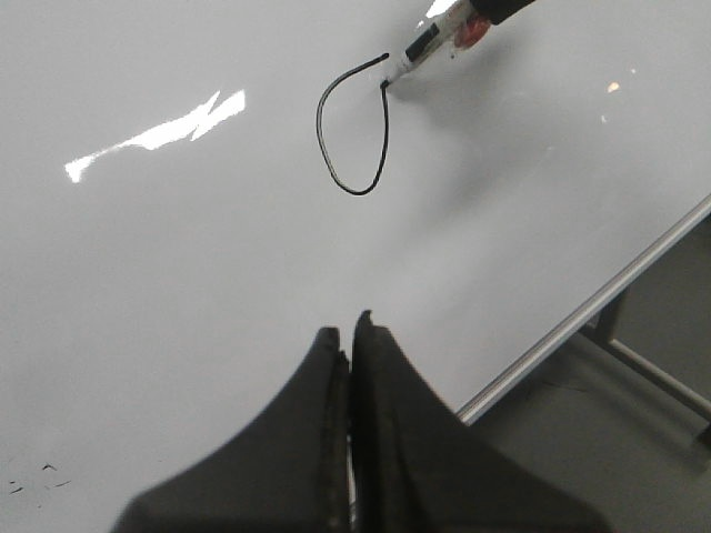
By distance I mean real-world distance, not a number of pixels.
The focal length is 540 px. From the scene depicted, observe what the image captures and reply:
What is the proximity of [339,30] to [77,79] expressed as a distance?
0.174 meters

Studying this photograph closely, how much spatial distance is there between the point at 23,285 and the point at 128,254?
0.056 meters

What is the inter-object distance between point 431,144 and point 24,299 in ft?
0.970

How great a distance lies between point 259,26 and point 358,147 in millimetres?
106

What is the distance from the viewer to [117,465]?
0.339 m

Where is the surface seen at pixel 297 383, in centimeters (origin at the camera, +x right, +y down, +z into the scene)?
(-1.1, 2.6, 10.1)

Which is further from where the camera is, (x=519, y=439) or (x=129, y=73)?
(x=519, y=439)

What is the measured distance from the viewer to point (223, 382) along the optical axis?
1.206ft

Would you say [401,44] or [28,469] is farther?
[401,44]

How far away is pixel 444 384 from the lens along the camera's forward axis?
1.494 feet

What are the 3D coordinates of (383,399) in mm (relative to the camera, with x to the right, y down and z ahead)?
(5, 26, 91)

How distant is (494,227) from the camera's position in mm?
464

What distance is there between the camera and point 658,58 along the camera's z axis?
522 millimetres

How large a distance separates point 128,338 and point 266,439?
290 millimetres

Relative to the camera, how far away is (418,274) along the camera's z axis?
435mm

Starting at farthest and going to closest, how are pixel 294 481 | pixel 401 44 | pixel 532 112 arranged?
pixel 532 112 > pixel 401 44 > pixel 294 481

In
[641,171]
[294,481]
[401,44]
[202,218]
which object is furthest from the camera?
[641,171]

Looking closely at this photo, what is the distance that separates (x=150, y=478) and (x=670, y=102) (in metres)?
0.554

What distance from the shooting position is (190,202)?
0.349 meters

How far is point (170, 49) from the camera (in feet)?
1.104

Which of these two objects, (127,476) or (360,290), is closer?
(127,476)

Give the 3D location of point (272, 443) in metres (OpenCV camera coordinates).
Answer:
(-0.012, 0.028, 0.076)

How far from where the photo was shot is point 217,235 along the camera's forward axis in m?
0.358
